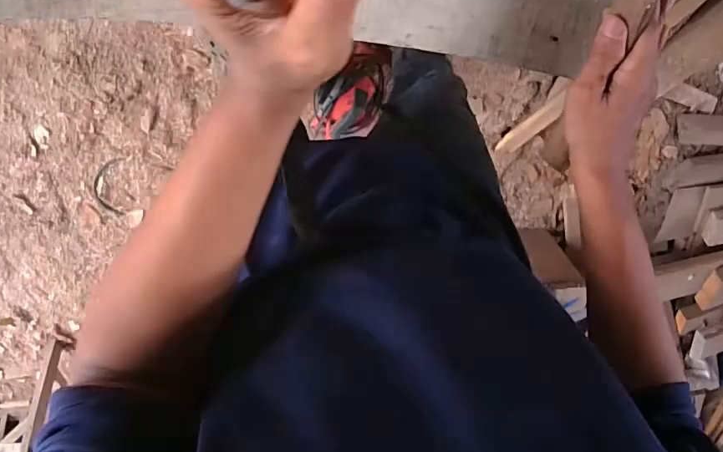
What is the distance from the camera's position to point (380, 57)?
1204 mm

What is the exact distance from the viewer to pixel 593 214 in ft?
1.287

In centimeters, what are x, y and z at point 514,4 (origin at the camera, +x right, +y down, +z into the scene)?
(12.2, -16.7, 35.9)

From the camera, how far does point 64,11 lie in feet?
1.035

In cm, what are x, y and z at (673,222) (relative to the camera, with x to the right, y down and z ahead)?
(120.1, 0.9, 171.3)

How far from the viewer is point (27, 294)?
1.513m

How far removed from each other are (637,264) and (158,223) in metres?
0.359

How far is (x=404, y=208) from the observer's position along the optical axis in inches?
15.79

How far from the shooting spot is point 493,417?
22.0 cm

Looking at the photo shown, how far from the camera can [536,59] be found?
39.1cm

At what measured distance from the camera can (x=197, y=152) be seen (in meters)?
0.262

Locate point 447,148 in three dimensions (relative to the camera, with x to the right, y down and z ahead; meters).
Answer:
(0.088, -0.076, 0.510)

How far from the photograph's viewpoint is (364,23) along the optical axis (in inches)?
14.00

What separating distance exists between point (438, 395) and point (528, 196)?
1.479 meters
